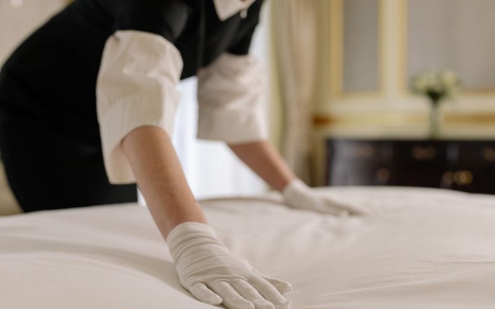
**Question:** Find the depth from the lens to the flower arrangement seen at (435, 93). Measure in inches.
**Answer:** Approximately 167.5 in.

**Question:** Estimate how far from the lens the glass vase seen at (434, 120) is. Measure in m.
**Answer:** Maybe 4.348 m.

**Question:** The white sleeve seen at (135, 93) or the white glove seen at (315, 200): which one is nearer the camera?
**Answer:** The white sleeve, by the look of it.

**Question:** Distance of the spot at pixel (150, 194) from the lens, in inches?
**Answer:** That's 62.6 in.

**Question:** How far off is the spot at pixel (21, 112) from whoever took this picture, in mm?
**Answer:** The depth is 2048 mm.

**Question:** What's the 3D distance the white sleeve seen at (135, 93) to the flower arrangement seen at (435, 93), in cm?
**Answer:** About 280.0 cm.

